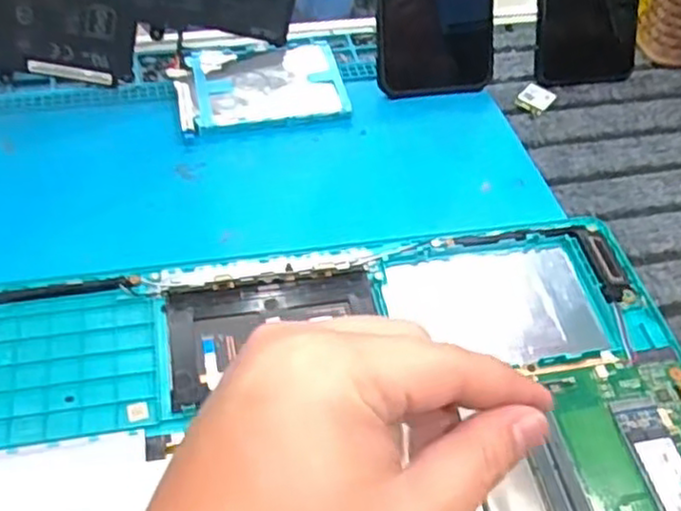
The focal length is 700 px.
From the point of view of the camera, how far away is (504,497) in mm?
297

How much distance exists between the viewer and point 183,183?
423 millimetres

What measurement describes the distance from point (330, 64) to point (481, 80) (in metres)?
0.107

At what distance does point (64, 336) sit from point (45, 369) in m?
0.020

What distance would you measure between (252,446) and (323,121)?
30.3cm

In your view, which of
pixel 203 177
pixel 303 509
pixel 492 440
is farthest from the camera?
pixel 203 177

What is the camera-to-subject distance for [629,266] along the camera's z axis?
1.275 ft

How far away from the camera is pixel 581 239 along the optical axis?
39.4 cm

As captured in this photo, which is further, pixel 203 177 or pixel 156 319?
pixel 203 177

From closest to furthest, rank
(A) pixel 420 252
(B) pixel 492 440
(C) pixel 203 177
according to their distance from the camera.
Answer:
(B) pixel 492 440
(A) pixel 420 252
(C) pixel 203 177

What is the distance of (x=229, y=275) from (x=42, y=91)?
210mm

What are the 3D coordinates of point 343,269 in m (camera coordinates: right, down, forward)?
(0.002, 0.007, 0.378)

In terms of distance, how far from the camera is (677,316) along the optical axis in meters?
0.378

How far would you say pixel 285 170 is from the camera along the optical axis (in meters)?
0.435

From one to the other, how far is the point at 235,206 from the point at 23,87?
182mm

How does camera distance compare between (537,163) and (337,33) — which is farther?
(337,33)

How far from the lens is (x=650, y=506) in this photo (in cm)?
29.9

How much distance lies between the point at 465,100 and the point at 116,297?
27.4 cm

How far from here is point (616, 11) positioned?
1.664 ft

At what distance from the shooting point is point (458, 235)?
1.305ft

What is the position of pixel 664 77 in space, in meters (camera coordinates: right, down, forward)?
(0.242, -0.133, 0.528)

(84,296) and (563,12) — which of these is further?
(563,12)

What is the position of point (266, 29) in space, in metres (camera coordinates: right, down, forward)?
(-0.052, -0.159, 0.494)
